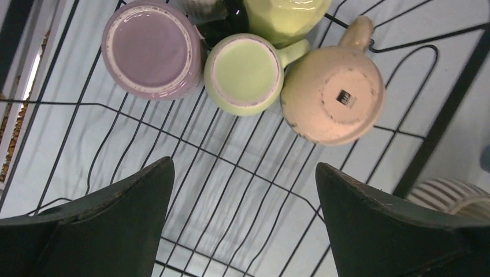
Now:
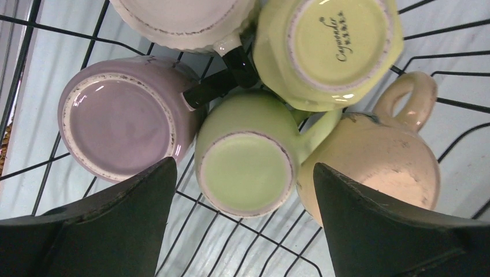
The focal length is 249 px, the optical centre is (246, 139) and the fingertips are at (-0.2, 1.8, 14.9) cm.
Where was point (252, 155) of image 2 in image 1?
[249, 55]
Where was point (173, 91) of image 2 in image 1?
[189, 22]
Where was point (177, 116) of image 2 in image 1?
[192, 39]
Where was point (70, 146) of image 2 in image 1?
[111, 64]
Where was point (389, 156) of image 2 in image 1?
[345, 61]
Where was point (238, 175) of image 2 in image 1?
[240, 72]
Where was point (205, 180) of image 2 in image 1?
[216, 78]
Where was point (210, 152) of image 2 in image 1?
[219, 54]
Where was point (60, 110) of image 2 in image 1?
[105, 35]
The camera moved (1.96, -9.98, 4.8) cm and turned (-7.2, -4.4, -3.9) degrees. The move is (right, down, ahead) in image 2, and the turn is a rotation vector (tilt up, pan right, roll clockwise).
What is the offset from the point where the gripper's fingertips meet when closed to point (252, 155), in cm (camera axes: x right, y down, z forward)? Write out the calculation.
In image 1: (249, 55)
Lens distortion: small
Without the rotation = (249, 55) rotated by (7.2, 4.4, 3.9) degrees = (276, 19)
Parallax in y = 19 - 155 = -136 px
Pixels from centre = 19 - 139 = -120 px
Depth = (focal length * move down - pixels from centre * move ahead) / parallax = (249 * (-9.98) - (-120) * 4.8) / (-136) = (-2485.02 - (-576)) / (-136) = -1909.02 / (-136) = 14.0 cm
Right of the camera = (x - centre x) * depth / focal length = (252 - 246) * 14.0 / 249 = 0.3 cm
Down from the camera = (y - centre y) * depth / focal length = (155 - 139) * 14.0 / 249 = 0.9 cm
Offset = (right, down, depth) - fingertips = (0.3, 0.9, 14.0) - (-0.2, 1.8, 14.9) = (0.5, -0.9, -0.9) cm
Between the fingers? maybe
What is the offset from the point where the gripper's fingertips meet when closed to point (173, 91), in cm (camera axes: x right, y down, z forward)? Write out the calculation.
In image 1: (189, 22)
Lens distortion: small
Without the rotation = (189, 22) rotated by (7.2, 4.4, 3.9) degrees = (215, -20)
Parallax in y = -20 - 91 = -111 px
Pixels from centre = -20 - 139 = -159 px
Depth = (focal length * move down - pixels from centre * move ahead) / parallax = (249 * (-9.98) - (-159) * 4.8) / (-111) = (-2485.02 - (-763.2)) / (-111) = -1721.82 / (-111) = 15.5 cm
Right of the camera = (x - centre x) * depth / focal length = (173 - 246) * 15.5 / 249 = -4.5 cm
Down from the camera = (y - centre y) * depth / focal length = (91 - 139) * 15.5 / 249 = -3.0 cm
Offset = (right, down, depth) - fingertips = (-4.5, -3.0, 15.5) - (-0.2, 1.8, 14.9) = (-4.3, -4.8, 0.6) cm
Between the fingers? no
